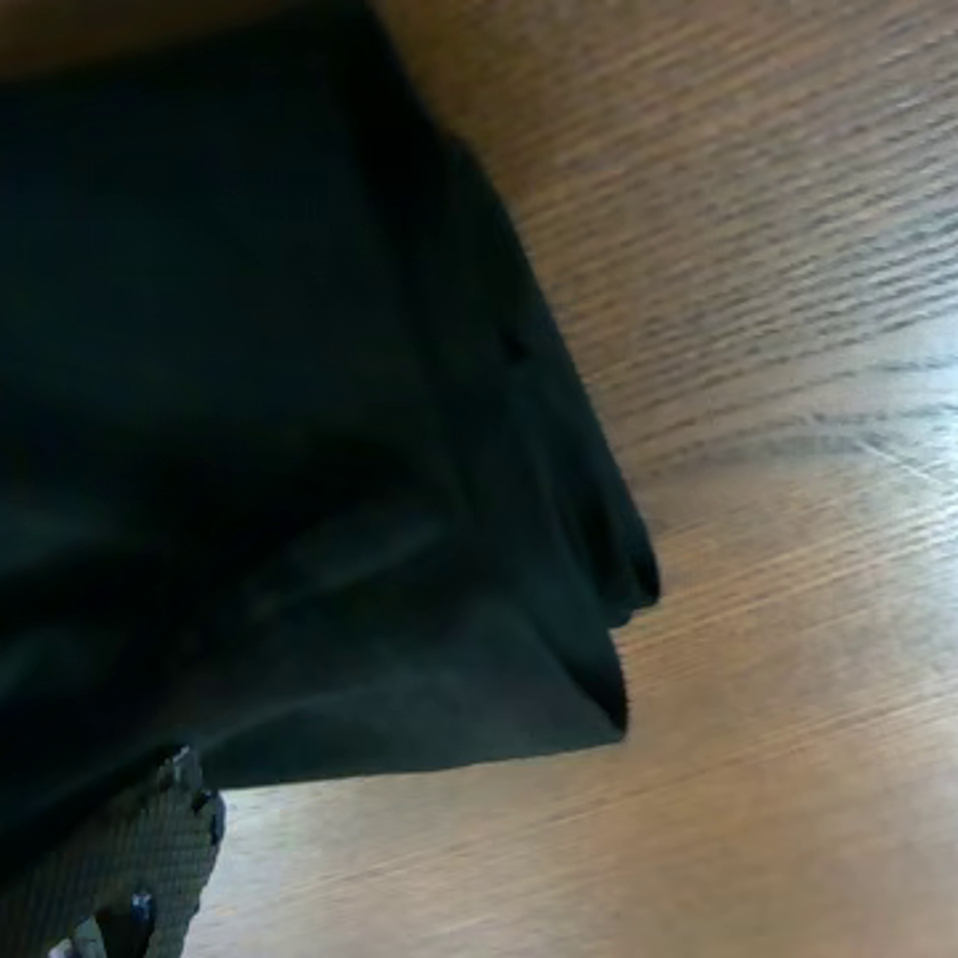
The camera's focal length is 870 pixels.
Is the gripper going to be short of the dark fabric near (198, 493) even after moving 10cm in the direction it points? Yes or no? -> no
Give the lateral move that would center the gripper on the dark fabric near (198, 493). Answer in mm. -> left by 78mm
